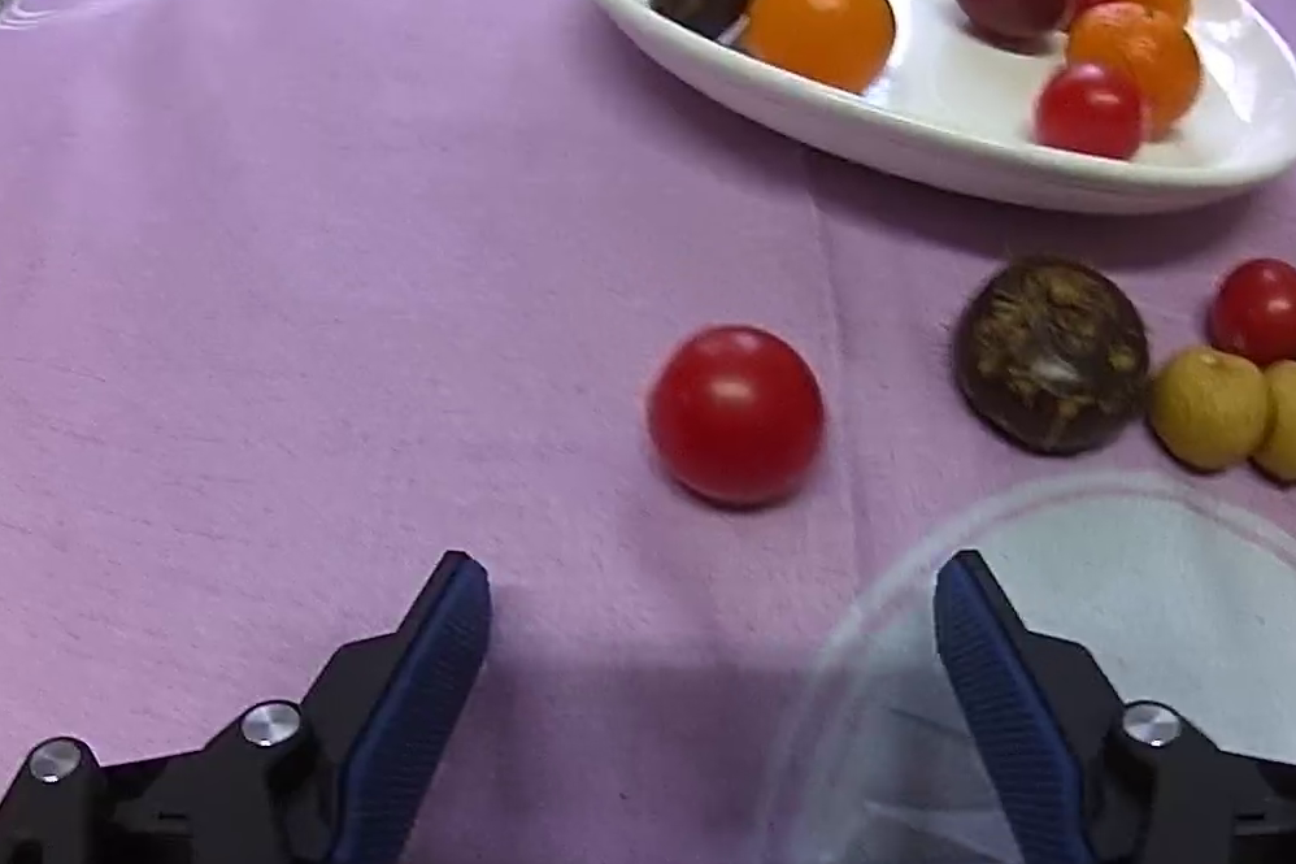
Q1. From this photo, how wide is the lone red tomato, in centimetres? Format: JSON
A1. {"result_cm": 3.1}

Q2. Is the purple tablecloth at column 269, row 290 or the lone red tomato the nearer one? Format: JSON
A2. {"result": "lone red tomato"}

